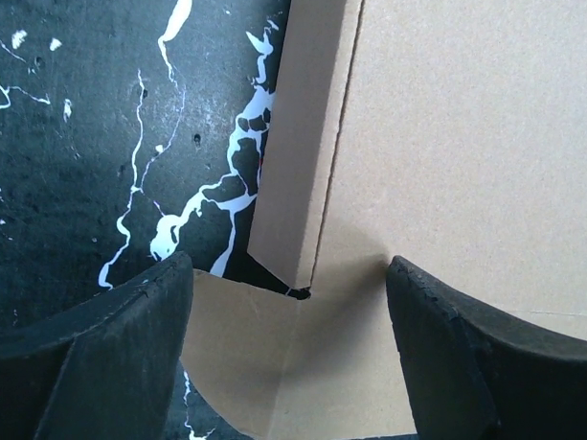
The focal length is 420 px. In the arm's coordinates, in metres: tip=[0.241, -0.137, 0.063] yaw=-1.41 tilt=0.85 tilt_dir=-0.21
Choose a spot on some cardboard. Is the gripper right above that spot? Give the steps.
Cardboard: pixel (485, 151)
Spot straight below the gripper: (287, 265)
Offset right in the picture ≈ 0.077 m
Offset up in the picture ≈ 0.041 m
Picture right, in the arm's axes = (cos(yaw), sin(yaw)) = (cos(-1.41), sin(-1.41)) = (0.160, -0.987)
Picture up, in the arm's axes = (-sin(yaw), cos(yaw)) = (0.987, 0.160)
Move = offset right × picture right + offset up × picture up = 0.077 × (0.160, -0.987) + 0.041 × (0.987, 0.160) = (0.053, -0.069) m
Target = tip + move = (0.241, -0.137) + (0.053, -0.069) = (0.294, -0.206) m
Distance to move = √(0.053² + (-0.069)²) = 0.087 m
Lined up (within 0.02 m)? 0.087 ≥ 0.02, so no
